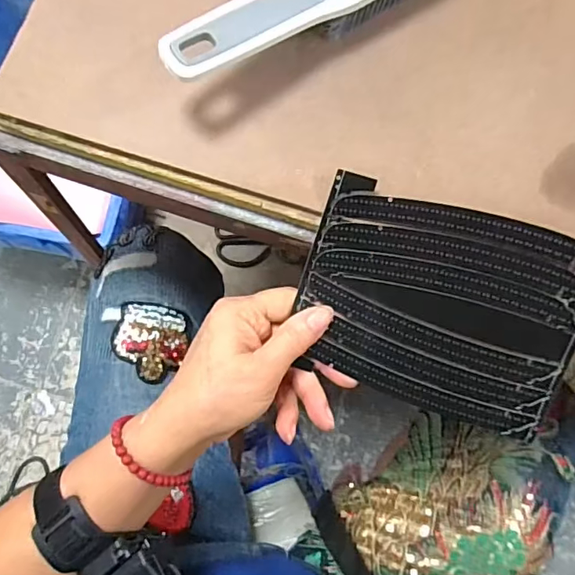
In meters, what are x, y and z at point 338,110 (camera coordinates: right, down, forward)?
(0.028, -0.109, 0.320)

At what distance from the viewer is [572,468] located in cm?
52.5

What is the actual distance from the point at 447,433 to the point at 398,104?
0.355 m

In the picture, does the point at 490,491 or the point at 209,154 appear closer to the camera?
the point at 209,154

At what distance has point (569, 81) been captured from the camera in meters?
0.349

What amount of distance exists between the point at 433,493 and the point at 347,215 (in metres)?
0.328

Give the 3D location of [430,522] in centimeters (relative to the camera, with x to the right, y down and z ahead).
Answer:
(12.6, 21.6, 48.2)

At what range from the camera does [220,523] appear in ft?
1.518

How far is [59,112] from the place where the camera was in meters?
0.291

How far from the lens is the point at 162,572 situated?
0.290 meters

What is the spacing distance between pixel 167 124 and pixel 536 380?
10.42 inches

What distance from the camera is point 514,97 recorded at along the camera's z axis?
1.112 feet

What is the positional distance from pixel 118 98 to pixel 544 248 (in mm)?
262

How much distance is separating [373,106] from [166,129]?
128 mm

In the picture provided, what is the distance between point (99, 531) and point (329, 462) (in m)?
0.763

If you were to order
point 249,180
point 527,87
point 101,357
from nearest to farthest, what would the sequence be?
1. point 249,180
2. point 527,87
3. point 101,357

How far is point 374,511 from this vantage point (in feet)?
1.646

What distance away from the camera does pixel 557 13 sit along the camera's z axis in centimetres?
35.9

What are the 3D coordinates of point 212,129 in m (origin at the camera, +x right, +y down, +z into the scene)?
(-0.048, -0.095, 0.304)

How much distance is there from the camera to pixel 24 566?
284 mm

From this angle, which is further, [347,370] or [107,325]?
[107,325]

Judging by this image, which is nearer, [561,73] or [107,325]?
[561,73]

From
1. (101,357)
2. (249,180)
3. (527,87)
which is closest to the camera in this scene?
(249,180)
